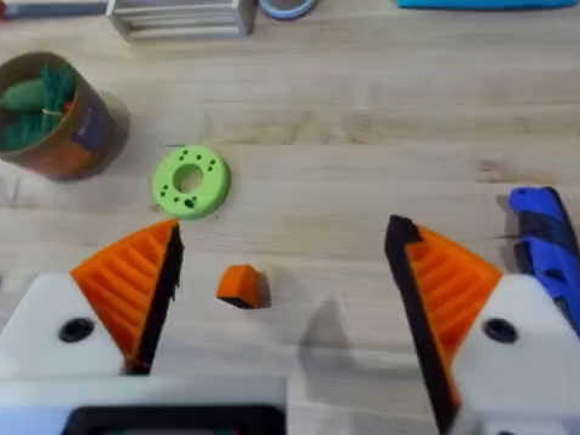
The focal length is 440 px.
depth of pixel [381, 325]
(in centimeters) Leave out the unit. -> 44.5
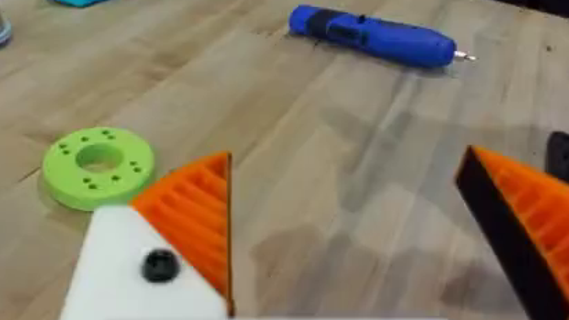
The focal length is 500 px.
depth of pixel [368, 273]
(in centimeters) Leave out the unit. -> 37.4
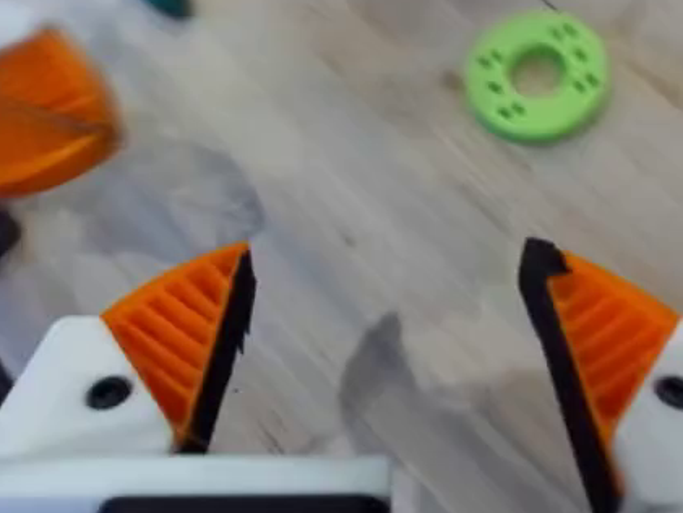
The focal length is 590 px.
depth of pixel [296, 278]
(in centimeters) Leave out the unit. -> 40.4
